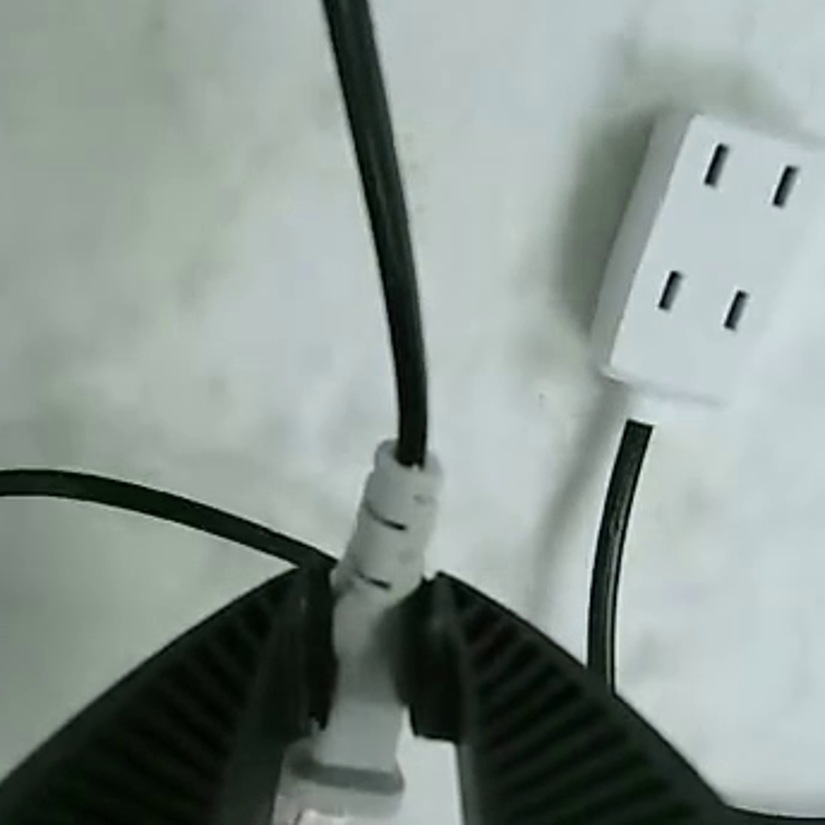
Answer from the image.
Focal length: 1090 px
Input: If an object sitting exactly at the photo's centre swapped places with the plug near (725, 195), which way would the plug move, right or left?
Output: Left.
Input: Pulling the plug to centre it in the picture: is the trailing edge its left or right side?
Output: Right.
